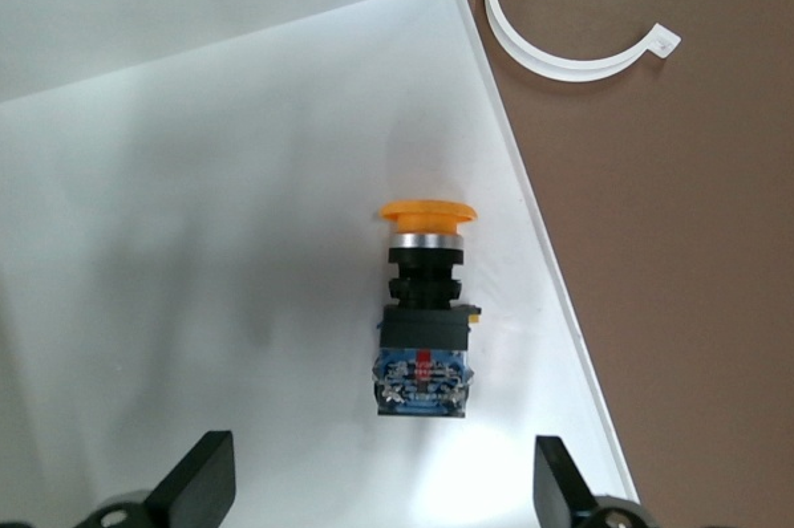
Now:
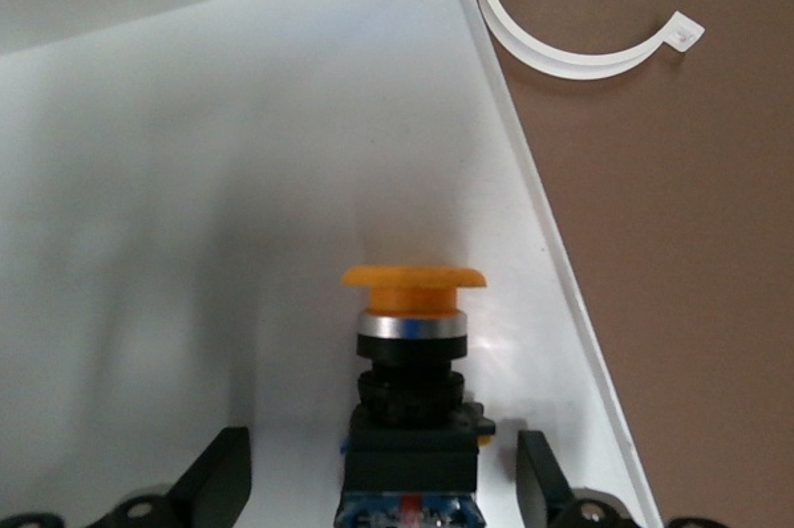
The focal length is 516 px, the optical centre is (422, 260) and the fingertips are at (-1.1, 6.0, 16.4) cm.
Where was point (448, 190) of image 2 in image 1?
[452, 157]
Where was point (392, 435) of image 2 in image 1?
[412, 312]
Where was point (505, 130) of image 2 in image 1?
[494, 114]
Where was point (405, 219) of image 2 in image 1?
[422, 176]
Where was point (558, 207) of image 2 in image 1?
[538, 177]
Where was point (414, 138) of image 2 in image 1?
[428, 121]
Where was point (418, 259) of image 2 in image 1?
[431, 198]
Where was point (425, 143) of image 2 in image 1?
[436, 125]
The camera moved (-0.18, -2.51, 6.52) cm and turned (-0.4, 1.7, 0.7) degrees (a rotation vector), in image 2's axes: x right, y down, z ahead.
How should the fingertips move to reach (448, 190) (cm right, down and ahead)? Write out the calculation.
Match in image 1: (452, 157)
Lens distortion: small
Without the rotation = (452, 157) rotated by (0.4, -1.7, -0.7) degrees = (435, 153)
Shift in y = 153 - 190 = -37 px
Pixels from centre = 153 - 260 = -107 px
Depth = (focal length * move down - pixels from centre * move ahead) / shift = (516 * (-2.51) - (-107) * 6.52) / (-37) = (-1295.16 - (-697.64)) / (-37) = -597.52 / (-37) = 16.1 cm
Right of the camera = (x - centre x) * depth / focal length = (448 - 422) * 16.1 / 516 = 0.8 cm
Down from the camera = (y - centre y) * depth / focal length = (190 - 260) * 16.1 / 516 = -2.2 cm
Offset = (right, down, depth) - fingertips = (0.8, -2.2, 16.1) - (-1.1, 6.0, 16.4) = (1.9, -8.2, -0.3) cm
Would the fingertips close on that exact spot? no
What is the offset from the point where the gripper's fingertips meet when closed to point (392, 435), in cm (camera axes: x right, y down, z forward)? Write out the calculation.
Match in image 1: (412, 312)
Lens distortion: small
Without the rotation = (412, 312) rotated by (0.4, -1.7, -0.7) degrees = (397, 309)
Shift in y = 309 - 435 = -126 px
Pixels from centre = 309 - 260 = 49 px
Depth = (focal length * move down - pixels from centre * move ahead) / shift = (516 * (-2.51) - 49 * 6.52) / (-126) = (-1295.16 - 319.48) / (-126) = -1614.64 / (-126) = 12.8 cm
Right of the camera = (x - centre x) * depth / focal length = (392 - 422) * 12.8 / 516 = -0.7 cm
Down from the camera = (y - centre y) * depth / focal length = (435 - 260) * 12.8 / 516 = 4.3 cm
Offset = (right, down, depth) - fingertips = (-0.7, 4.3, 12.8) - (-1.1, 6.0, 16.4) = (0.4, -1.7, -3.6) cm
Would the fingertips close on that exact spot? no
